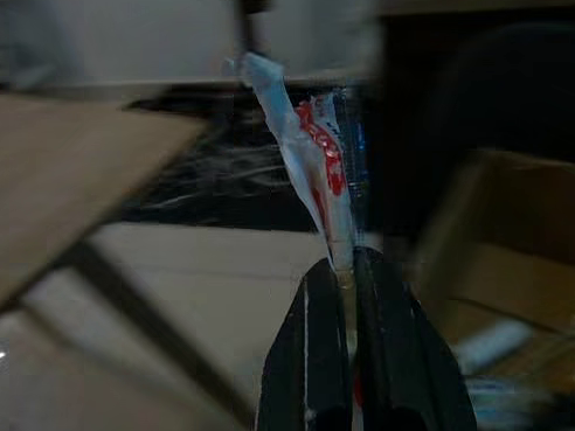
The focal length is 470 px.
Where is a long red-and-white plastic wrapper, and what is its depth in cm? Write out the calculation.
Position in the image: (306, 133)
Opposite edges: (288, 170), (341, 145)
Span in pixels = √((341 − 288)² + (170 − 145)²) = 59 px
True span ≈ 1.4 cm
Depth = focal length × true span ÷ span in pixels = 470 × 1.4 ÷ 59 = 11.2 cm
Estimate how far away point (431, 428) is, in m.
0.07
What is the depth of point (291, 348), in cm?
7.7
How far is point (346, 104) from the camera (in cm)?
12.5
